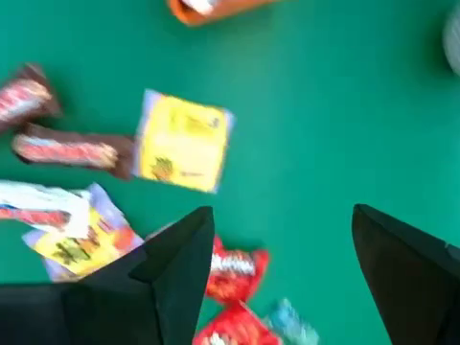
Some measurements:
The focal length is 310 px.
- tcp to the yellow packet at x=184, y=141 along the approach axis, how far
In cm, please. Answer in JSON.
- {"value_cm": 18}
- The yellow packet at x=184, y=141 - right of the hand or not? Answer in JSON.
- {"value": false}
